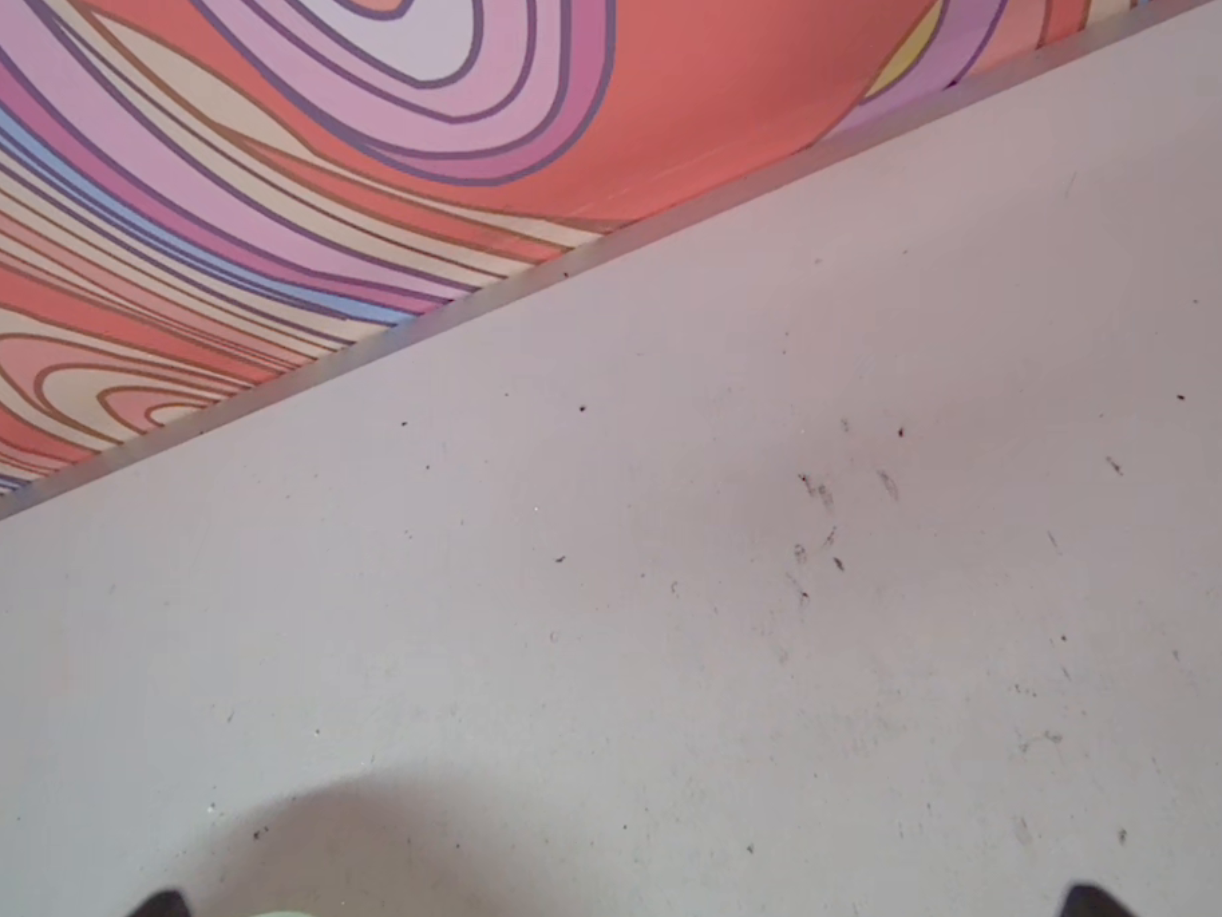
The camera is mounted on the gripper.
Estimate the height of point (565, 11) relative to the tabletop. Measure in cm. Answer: 9.7 cm.
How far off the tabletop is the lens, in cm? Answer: 30.8 cm.
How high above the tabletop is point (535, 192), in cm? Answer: 2.2 cm.
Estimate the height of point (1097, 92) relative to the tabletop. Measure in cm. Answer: 0.0 cm.
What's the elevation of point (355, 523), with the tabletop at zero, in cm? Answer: 0.0 cm.
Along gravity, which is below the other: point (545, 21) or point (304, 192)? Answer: Point (304, 192).
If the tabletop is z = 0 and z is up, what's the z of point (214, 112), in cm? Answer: 12.7 cm.
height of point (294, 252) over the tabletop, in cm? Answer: 4.9 cm.
